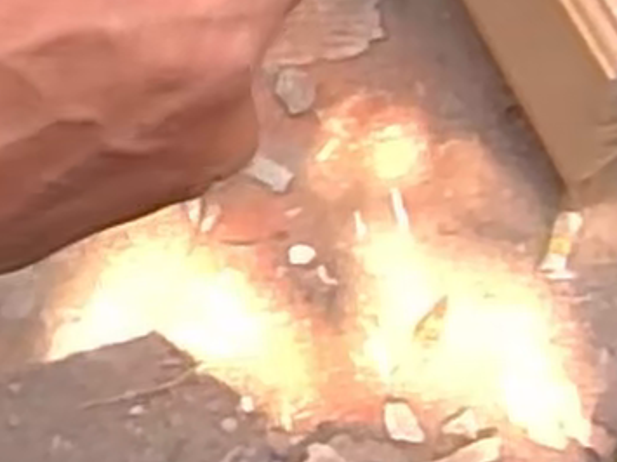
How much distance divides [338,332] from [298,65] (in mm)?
135

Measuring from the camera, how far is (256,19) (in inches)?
10.00

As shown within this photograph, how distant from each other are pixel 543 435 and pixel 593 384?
32 mm

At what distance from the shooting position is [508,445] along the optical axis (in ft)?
1.842

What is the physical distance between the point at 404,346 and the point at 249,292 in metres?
0.073

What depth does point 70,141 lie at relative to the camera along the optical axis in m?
0.253

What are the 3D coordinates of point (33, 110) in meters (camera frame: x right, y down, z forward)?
(-0.050, -0.022, 0.246)

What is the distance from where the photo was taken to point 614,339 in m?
0.575

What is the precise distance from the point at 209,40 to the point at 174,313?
350mm

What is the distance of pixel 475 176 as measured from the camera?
24.22 inches

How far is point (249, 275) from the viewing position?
0.594 metres

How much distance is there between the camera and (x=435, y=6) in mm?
654

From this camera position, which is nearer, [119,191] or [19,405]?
[119,191]

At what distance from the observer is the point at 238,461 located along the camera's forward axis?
571 mm

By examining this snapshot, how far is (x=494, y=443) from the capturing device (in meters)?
0.559

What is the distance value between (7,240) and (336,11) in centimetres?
40.6

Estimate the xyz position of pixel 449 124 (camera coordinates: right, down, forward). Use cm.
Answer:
(6.7, -5.1, 62.5)

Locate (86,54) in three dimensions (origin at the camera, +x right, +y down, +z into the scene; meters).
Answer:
(-0.041, -0.032, 0.244)

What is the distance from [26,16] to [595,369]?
0.387m

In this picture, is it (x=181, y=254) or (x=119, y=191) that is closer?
(x=119, y=191)
